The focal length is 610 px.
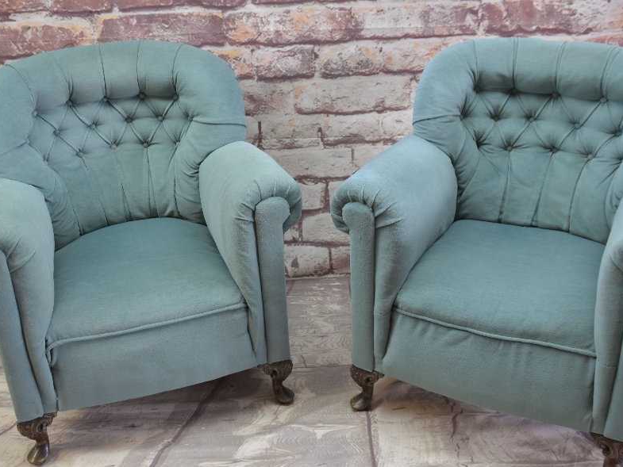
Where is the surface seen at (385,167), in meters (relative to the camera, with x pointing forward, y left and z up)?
(1.48, -0.18, 0.16)

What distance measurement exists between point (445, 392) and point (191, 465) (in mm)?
624

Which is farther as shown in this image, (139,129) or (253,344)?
(139,129)

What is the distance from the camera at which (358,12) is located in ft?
6.82

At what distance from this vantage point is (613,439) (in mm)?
1276

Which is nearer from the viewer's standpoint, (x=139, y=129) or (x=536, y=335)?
(x=536, y=335)

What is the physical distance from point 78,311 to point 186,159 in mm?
628

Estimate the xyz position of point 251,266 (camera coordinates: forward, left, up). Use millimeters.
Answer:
(1480, 144, -81)

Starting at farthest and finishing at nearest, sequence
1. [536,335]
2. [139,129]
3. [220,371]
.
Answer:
1. [139,129]
2. [220,371]
3. [536,335]

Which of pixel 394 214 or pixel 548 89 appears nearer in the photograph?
pixel 394 214

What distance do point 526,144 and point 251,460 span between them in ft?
3.85

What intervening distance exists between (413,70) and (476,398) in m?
1.21

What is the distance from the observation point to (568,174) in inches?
67.8

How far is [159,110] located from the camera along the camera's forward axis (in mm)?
1920

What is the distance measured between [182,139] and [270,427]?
91cm

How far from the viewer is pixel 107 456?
149 cm

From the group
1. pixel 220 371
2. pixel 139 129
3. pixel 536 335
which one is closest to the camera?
pixel 536 335

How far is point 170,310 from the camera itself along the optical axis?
56.5 inches

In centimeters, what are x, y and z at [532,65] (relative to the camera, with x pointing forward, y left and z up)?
(173, -63, 48)

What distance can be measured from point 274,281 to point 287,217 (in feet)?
0.53

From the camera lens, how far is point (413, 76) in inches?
84.6

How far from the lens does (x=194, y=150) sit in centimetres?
186

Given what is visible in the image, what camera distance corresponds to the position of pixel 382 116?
220 centimetres
